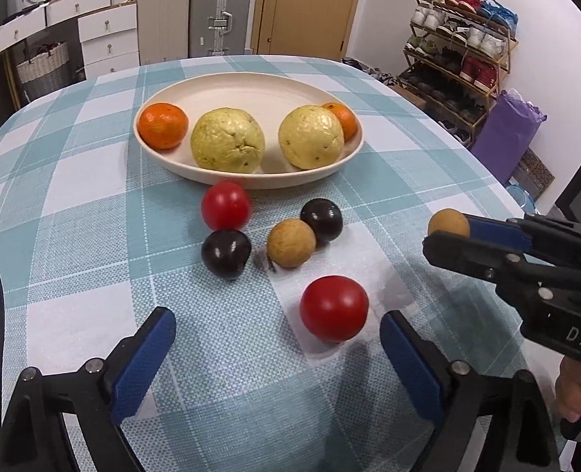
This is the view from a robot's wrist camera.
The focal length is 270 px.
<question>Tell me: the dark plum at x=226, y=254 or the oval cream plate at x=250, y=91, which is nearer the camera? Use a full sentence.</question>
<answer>Between the dark plum at x=226, y=254 and the oval cream plate at x=250, y=91, the one that comes first in depth is the dark plum.</answer>
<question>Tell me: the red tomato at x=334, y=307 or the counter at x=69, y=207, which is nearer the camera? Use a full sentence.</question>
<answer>Between the red tomato at x=334, y=307 and the counter at x=69, y=207, the one that comes first in depth is the red tomato.</answer>
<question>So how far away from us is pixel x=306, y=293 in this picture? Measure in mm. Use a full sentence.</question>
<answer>The distance from the camera to pixel x=306, y=293 is 140 mm.</answer>
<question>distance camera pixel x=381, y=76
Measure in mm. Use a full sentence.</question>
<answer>Pixel x=381, y=76 is at a depth of 1913 mm.</answer>
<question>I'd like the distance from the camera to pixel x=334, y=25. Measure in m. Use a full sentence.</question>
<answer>In this image, the depth of pixel x=334, y=25 is roughly 2.035 m.</answer>
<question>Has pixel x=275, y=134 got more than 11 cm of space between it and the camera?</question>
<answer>yes</answer>
